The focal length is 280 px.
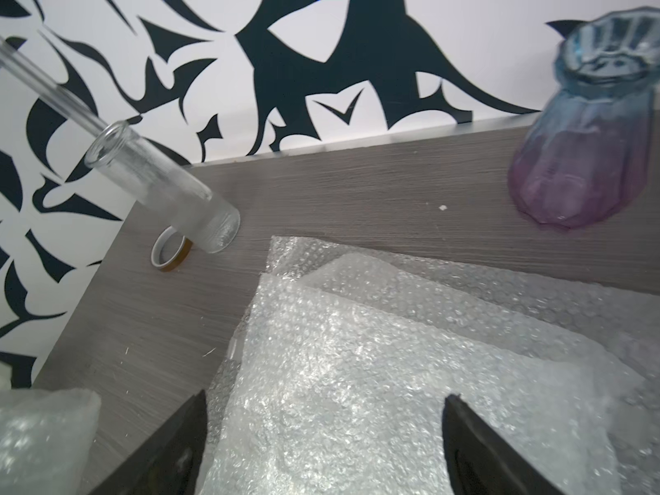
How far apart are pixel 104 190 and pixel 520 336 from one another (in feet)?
2.807

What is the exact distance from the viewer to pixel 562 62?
0.183 m

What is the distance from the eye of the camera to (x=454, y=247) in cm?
30.8

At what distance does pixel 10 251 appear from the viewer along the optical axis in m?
0.554

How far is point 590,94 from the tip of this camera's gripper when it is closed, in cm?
23.6

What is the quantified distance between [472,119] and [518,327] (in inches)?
11.07

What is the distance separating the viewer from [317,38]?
0.362 meters

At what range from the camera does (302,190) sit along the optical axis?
0.461m

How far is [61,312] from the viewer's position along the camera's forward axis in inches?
24.42

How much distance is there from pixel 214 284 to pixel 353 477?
12.61 inches

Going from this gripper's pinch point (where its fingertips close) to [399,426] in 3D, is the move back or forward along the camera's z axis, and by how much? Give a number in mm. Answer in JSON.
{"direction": "forward", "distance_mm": 154}

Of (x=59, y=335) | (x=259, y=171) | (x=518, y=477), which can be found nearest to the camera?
(x=518, y=477)

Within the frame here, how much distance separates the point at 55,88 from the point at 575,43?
84.9 cm

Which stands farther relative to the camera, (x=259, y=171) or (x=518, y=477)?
(x=259, y=171)

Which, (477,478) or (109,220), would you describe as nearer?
(477,478)

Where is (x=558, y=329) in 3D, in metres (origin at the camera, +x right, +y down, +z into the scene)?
(0.190, 0.064, 0.231)

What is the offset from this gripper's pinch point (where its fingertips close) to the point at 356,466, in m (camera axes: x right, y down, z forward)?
(0.024, 0.132, 0.153)

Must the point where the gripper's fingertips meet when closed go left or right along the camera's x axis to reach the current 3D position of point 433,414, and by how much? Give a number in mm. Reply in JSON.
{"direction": "right", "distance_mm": 90}

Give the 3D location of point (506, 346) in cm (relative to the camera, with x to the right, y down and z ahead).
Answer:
(15.4, 8.1, 24.2)

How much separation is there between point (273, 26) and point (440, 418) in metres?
0.459

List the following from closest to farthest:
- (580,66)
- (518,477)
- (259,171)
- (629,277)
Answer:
1. (518,477)
2. (580,66)
3. (629,277)
4. (259,171)

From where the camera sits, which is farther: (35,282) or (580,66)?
(35,282)

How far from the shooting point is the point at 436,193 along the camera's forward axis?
13.74 inches

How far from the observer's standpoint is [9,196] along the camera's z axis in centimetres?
54.6

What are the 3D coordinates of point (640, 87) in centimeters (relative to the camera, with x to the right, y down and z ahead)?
(18.1, -8.7, 16.3)

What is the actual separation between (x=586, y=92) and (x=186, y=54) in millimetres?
506

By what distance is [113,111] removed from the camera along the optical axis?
23.99 inches
